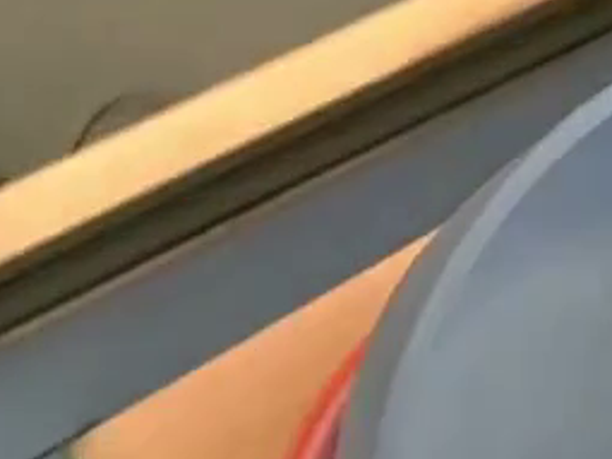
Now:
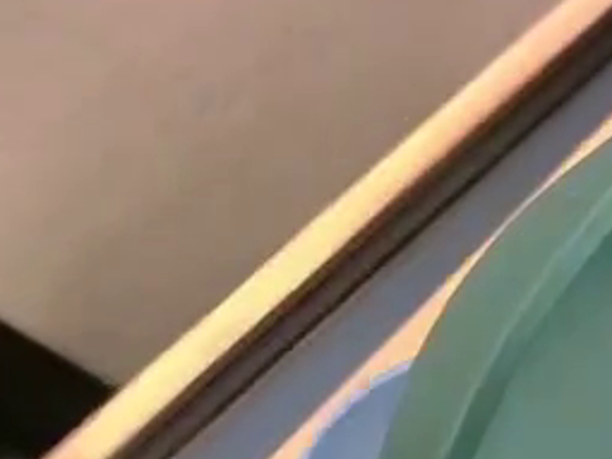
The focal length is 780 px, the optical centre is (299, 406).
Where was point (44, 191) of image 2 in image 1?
out of view
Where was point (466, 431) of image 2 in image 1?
moved
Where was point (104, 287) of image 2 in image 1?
out of view
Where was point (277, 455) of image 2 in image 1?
[274, 322]
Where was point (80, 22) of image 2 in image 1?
out of view
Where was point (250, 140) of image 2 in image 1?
out of view
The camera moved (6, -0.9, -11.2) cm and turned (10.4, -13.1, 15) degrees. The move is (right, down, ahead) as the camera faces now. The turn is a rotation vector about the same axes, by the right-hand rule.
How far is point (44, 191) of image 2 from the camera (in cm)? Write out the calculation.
Same point in image 1: out of view, so can't triangulate
Depth by eye ~ 129.5 cm
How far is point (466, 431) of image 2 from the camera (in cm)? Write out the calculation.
Same point in image 1: it moved, so can't triangulate
Depth by eye ~ 8.1 cm
